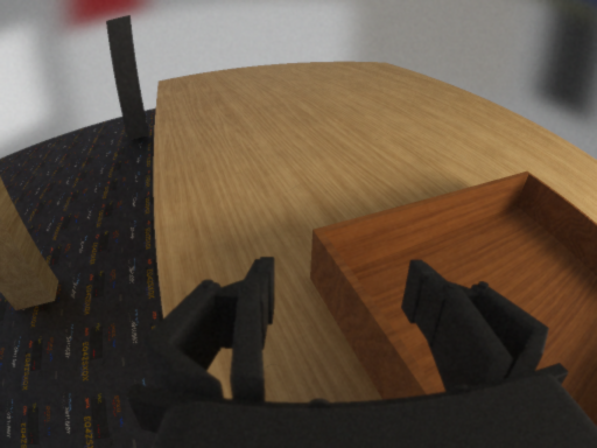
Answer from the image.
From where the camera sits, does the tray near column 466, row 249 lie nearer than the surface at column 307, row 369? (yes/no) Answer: No
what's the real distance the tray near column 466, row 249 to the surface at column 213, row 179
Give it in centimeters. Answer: 29.0 cm or so.
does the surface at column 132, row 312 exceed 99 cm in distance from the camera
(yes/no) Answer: Yes
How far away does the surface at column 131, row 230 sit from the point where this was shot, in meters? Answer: 1.702 m, roughly.
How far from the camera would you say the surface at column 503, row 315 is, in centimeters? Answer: It's 8.8 cm away.
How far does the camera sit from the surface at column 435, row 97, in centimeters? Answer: Around 72.7 cm.
